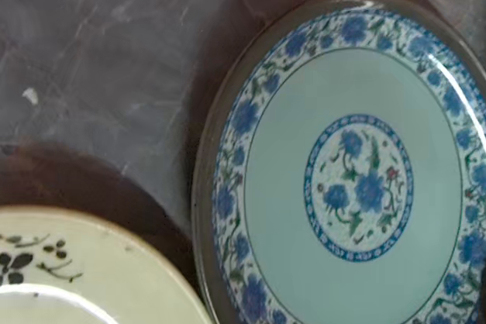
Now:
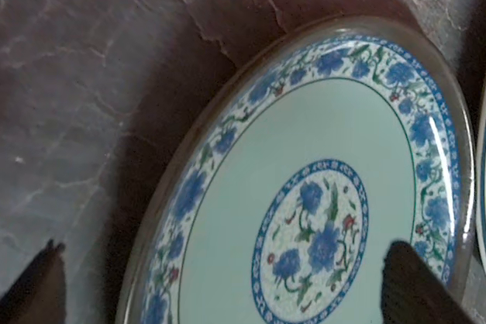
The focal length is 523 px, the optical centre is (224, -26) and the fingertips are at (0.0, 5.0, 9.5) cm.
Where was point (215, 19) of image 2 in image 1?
out of view
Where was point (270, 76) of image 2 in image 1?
[299, 35]
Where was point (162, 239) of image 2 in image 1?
[224, 144]
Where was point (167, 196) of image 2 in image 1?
[223, 110]
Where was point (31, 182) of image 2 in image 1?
[137, 97]
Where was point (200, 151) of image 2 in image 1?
[249, 84]
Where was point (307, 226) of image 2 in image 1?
[351, 168]
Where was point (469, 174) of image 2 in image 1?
out of view
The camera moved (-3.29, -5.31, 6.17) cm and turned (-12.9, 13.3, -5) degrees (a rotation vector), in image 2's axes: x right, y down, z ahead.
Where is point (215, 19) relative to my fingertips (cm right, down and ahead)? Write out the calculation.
In image 1: out of view, so can't triangulate
Depth ≈ 15.5 cm
Right of the camera = (x − centre x) × depth ÷ focal length = (215 − 224) × 15.5 ÷ 523 = -0.3 cm
Down from the camera = (y − centre y) × depth ÷ focal length = (19 − (-26)) × 15.5 ÷ 523 = 1.3 cm
From the fingertips = (right, down, depth) − fingertips = (-0.3, 1.3, 15.5) − (0.0, 5.0, 9.5) = (-0.3, -3.7, 6.0) cm
If I closed now, would that point be between the fingertips? no
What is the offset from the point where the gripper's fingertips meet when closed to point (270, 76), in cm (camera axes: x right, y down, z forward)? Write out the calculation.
In image 1: (299, 35)
Lens distortion: small
Without the rotation = (299, 35) rotated by (12.9, -13.3, 5) degrees = (176, -83)
Shift in y = -83 − 76 = -159 px
Pixels from centre = -83 − (-26) = -57 px
Depth = (focal length × move down − pixels from centre × move ahead) ÷ shift = (523 × (-5.31) − (-57) × 6.17) ÷ (-159) = (-2777.13 − (-351.69)) ÷ (-159) = -2425.44 ÷ (-159) = 15.3 cm
Right of the camera ≈ 1.3 cm
Down from the camera ≈ 2.8 cm
From the fingertips = (right, down, depth) − fingertips = (1.3, 2.8, 15.3) − (0.0, 5.0, 9.5) = (1.3, -2.2, 5.8) cm
If I closed now, would that point be between the fingertips? no
